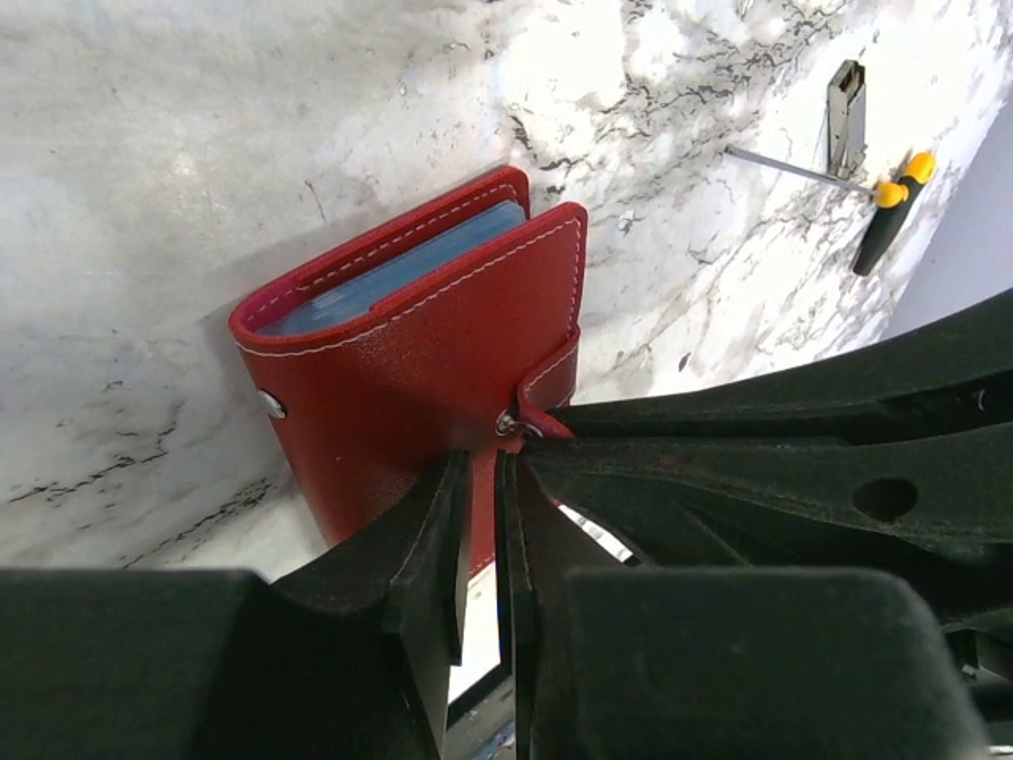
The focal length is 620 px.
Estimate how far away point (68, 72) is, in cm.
7.8
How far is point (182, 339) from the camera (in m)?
0.10
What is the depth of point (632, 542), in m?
0.15
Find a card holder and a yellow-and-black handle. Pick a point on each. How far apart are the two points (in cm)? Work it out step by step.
Card holder: pixel (412, 364), depth ≈ 12.1 cm
Yellow-and-black handle: pixel (888, 214), depth ≈ 37.8 cm
Difference across the image ≈ 27.1 cm
Depth difference = 37.8 - 12.1 = 25.7 cm
Straight-line distance = √(difference across the image² + depth difference²) = √(27.1² + 25.7²) = 37.3 cm
